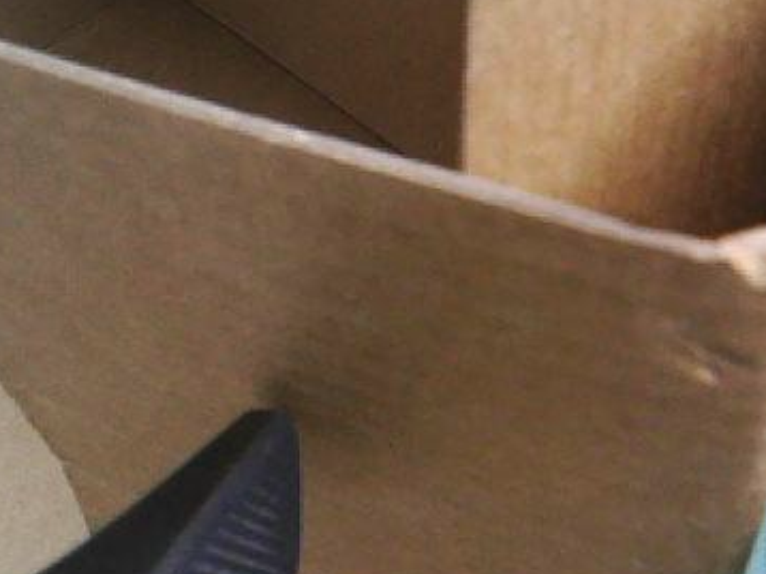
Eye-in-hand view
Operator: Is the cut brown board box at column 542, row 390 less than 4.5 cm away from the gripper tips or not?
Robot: yes
